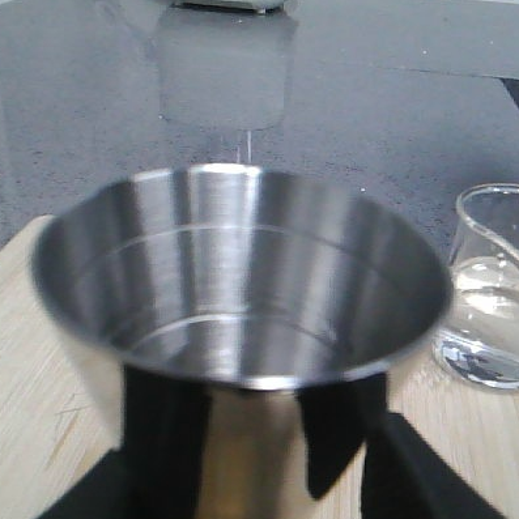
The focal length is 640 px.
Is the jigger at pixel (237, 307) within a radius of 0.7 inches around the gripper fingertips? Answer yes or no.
No

